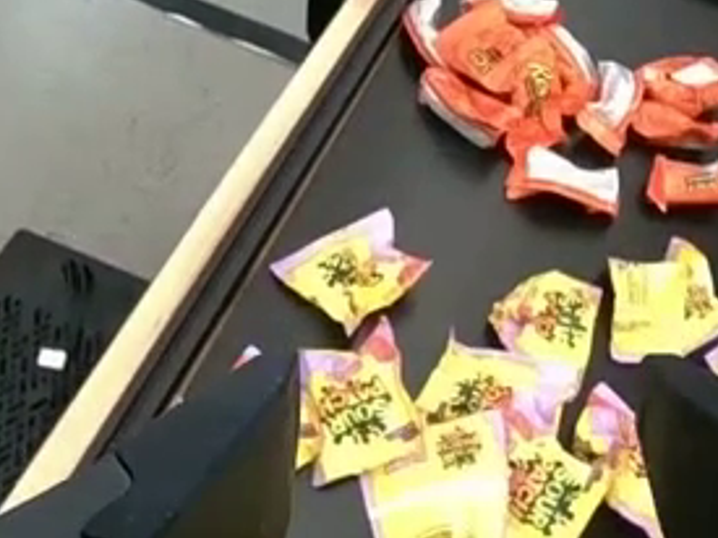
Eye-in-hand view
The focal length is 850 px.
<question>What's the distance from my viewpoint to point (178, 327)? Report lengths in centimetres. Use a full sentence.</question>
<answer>The depth of point (178, 327) is 47.1 cm.</answer>
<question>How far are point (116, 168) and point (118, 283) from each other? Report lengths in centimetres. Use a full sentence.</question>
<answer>Measured point to point, point (116, 168) and point (118, 283) are 81.8 cm apart.</answer>
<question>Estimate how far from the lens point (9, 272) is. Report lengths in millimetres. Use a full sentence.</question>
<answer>The range from the camera to point (9, 272) is 786 mm.</answer>
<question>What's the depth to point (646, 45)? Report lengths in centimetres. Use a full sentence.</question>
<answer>From where the picture was taken, point (646, 45) is about 64.6 cm away.</answer>
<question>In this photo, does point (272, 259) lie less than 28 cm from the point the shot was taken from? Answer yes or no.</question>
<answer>No.</answer>
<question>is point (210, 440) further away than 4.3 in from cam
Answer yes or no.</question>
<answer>No.</answer>
